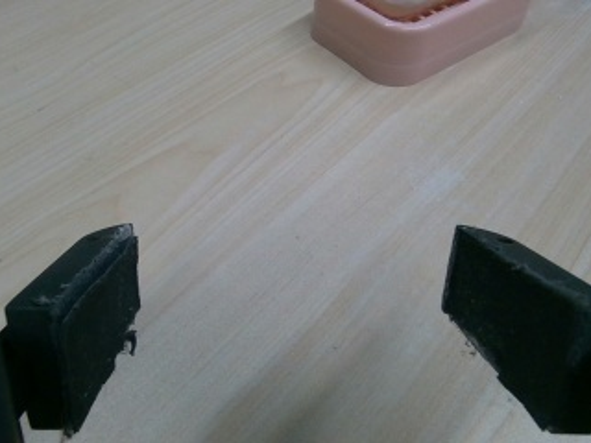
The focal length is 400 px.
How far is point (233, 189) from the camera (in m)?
0.195
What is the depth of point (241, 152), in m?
0.208
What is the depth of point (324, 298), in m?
0.161
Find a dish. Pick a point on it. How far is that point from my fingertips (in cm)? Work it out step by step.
Where the fingertips would meet: at (291, 248), depth ~ 11.4 cm
Dish: at (422, 37), depth ~ 21.4 cm
Ahead = object depth - fingertip depth = 21.4 - 11.4 = 10.0 cm
Right of the fingertips ~ 7.9 cm
Down from the fingertips ~ -10.7 cm
Distance = sqrt(ahead**2 + right**2 + down**2) = sqrt(10.0**2 + 7.9**2 + (-10.7)**2) = 16.6 cm
